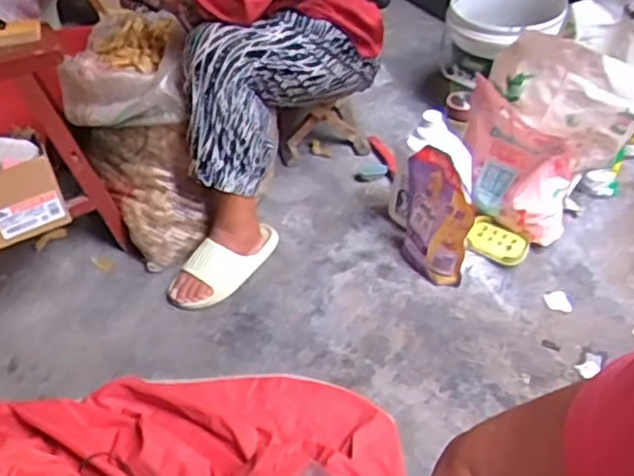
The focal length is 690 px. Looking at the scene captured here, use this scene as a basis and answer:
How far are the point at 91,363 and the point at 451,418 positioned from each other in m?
0.649

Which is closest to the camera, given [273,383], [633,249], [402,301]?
[273,383]

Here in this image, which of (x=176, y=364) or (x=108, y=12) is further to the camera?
(x=108, y=12)

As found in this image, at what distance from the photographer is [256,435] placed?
43.12 inches

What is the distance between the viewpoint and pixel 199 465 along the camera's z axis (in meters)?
1.067

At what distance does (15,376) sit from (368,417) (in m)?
0.641

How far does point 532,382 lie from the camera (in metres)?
1.225

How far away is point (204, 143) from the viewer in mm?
1238

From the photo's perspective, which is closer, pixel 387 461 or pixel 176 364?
pixel 387 461

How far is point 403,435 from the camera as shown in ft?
3.616

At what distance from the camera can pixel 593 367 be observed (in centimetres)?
128.7

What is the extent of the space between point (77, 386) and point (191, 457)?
282 millimetres

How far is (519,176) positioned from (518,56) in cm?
24.6

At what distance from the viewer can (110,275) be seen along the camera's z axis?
1.394 m

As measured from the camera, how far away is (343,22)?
4.403 feet

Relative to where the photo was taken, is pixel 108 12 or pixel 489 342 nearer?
pixel 489 342

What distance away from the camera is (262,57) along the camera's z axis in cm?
124.4

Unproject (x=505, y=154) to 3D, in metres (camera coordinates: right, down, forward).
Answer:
(0.377, -0.167, 1.374)

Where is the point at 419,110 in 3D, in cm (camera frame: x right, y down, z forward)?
(26.9, -33.7, 181.0)

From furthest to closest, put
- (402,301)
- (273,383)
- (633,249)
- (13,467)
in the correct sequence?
(633,249) → (402,301) → (273,383) → (13,467)

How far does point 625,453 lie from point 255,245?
3.719ft

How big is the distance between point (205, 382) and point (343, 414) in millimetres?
248

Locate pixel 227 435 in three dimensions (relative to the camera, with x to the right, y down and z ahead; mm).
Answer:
(-143, 316, 1097)
